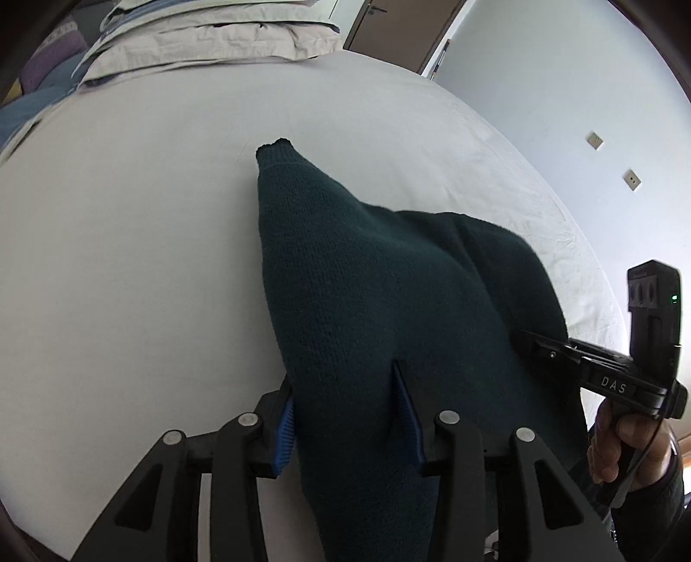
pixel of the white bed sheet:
<129, 259>
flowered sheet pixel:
Not in frame
